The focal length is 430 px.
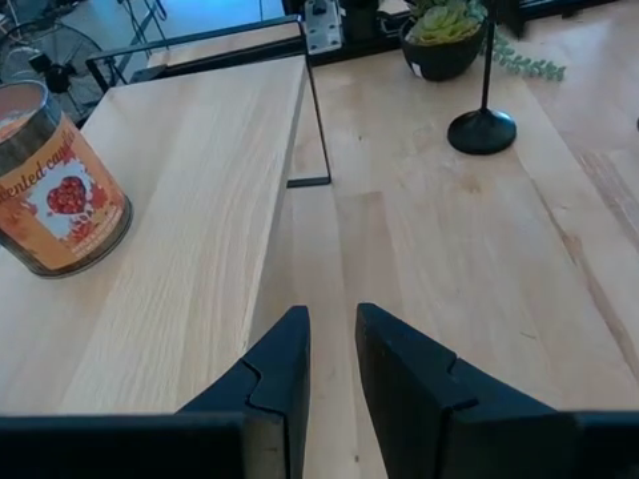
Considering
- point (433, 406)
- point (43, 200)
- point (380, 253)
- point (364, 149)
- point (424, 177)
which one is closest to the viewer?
point (433, 406)

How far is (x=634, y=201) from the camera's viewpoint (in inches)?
15.56

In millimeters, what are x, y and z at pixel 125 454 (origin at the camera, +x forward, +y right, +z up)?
(35, -16, -18)

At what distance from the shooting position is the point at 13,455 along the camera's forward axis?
0.03m

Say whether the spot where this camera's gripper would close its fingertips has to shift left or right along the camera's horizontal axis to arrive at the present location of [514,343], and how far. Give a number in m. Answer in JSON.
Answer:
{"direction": "right", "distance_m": 0.143}

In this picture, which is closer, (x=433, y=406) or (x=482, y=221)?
(x=433, y=406)

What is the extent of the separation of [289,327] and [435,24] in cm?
52.9

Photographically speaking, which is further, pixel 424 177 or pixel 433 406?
pixel 424 177

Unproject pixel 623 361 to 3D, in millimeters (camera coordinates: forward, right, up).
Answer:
(310, 209, -84)

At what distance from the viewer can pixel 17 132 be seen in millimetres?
194

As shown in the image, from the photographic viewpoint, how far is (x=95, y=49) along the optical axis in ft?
7.56

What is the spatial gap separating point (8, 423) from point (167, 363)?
0.586 feet

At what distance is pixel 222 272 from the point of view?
0.761 feet

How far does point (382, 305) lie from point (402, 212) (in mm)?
108

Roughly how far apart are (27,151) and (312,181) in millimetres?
317

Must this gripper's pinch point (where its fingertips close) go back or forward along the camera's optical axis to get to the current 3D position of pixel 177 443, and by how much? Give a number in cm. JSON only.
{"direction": "back", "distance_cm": 7.5}

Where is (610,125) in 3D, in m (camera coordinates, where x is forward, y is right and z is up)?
(0.460, 0.295, 0.116)

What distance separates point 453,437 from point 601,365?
1.037 ft

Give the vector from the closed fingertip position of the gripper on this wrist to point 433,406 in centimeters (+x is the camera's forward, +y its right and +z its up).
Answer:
(-4.7, 1.4, -0.4)

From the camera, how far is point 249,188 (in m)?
0.27

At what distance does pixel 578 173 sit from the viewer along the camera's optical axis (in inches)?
16.80

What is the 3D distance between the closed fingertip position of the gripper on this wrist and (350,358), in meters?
0.25

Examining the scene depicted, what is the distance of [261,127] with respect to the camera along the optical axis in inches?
12.32

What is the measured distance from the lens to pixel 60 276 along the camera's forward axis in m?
0.25

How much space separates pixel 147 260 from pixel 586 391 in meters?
0.30

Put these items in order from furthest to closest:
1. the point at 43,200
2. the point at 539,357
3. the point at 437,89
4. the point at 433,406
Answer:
1. the point at 437,89
2. the point at 539,357
3. the point at 43,200
4. the point at 433,406

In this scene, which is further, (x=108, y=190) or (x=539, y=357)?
(x=539, y=357)
